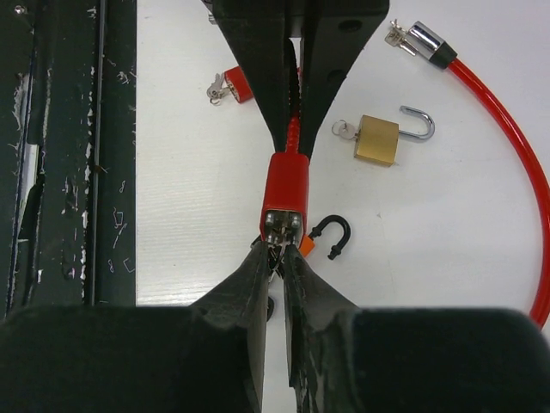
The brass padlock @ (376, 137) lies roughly 239 mm from the fingertips.
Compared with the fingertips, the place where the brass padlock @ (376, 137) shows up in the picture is higher.
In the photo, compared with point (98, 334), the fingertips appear higher.
